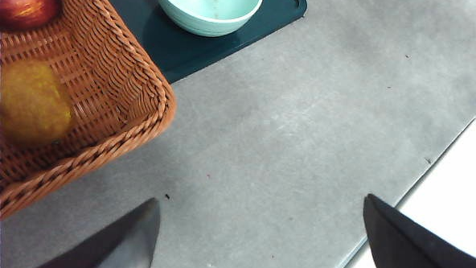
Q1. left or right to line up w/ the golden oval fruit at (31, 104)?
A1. left

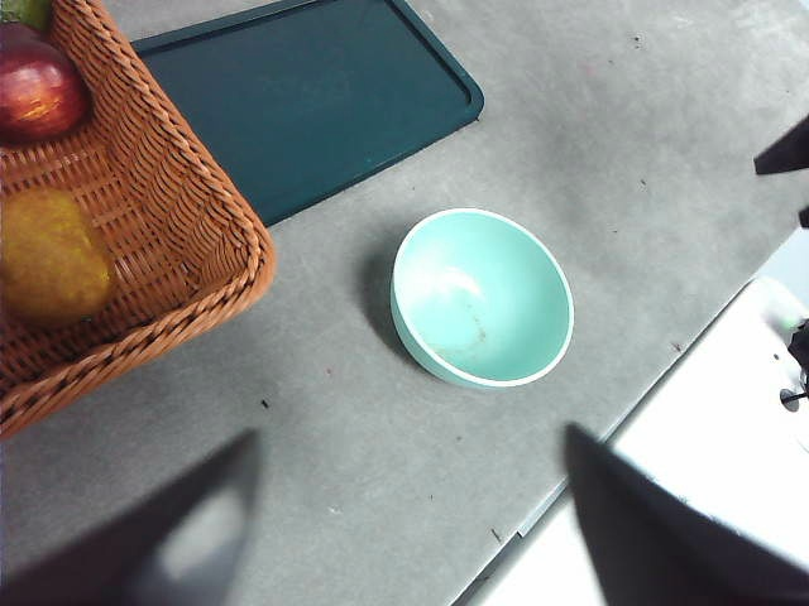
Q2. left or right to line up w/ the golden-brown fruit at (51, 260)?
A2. left

